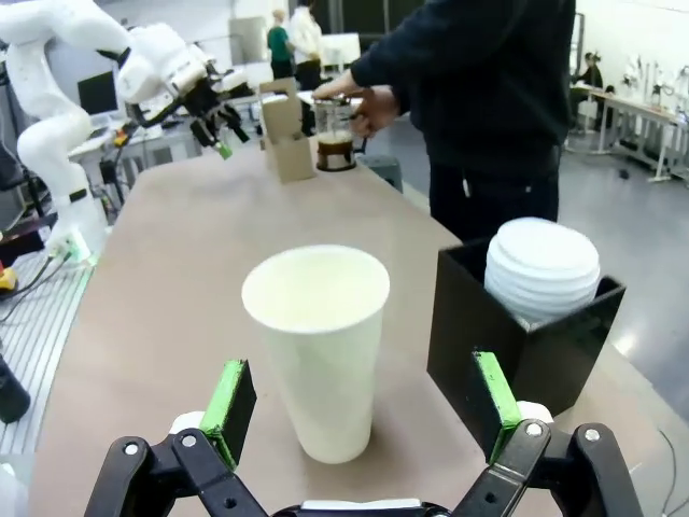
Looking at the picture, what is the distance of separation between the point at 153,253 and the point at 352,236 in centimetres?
34.4

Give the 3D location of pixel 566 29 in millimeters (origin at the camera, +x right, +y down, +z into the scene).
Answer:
(374, -400, 499)

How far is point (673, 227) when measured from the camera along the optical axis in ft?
8.43

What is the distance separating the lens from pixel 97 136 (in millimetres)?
2345

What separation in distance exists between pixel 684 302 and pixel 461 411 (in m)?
2.48

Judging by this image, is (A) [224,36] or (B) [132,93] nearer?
(B) [132,93]

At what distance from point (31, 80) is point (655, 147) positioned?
573.0 centimetres

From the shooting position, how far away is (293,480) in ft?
0.92

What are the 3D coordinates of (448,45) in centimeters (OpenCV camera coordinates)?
(15.6, -33.2, 51.2)

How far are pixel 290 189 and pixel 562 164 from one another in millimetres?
4114

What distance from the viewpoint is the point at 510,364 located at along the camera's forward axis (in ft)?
0.77

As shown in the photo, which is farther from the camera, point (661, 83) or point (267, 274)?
point (661, 83)

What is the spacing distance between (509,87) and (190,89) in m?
0.59

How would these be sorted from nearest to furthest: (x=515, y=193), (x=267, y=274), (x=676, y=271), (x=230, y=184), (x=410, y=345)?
(x=267, y=274) < (x=410, y=345) < (x=515, y=193) < (x=230, y=184) < (x=676, y=271)

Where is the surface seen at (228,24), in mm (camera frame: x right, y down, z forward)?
(-1895, -3958, 5363)

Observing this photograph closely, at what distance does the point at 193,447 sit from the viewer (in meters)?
0.09

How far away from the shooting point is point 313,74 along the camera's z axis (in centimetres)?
434.1

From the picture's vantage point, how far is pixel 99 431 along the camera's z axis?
31.7 centimetres

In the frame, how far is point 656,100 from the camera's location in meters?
3.37

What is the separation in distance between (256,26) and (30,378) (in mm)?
6510

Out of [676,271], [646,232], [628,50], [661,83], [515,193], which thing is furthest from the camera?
[628,50]

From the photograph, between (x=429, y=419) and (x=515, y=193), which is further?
(x=515, y=193)

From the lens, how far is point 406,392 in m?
0.35
